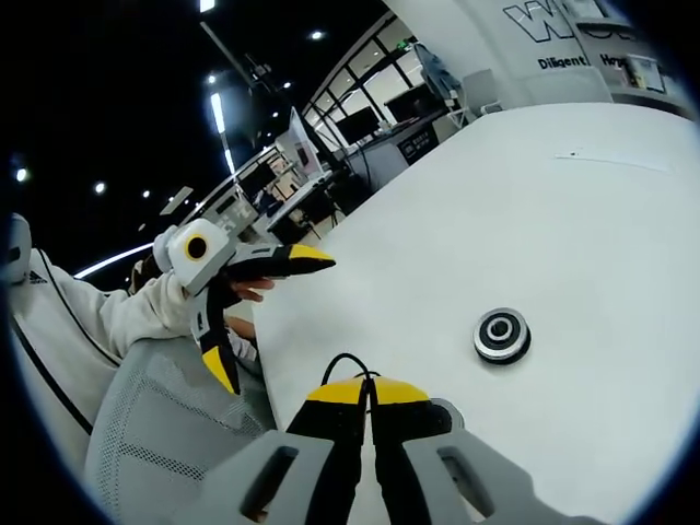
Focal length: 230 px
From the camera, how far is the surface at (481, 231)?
258 millimetres
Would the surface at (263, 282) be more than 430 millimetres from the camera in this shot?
no
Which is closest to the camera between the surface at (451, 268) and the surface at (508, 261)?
the surface at (508, 261)
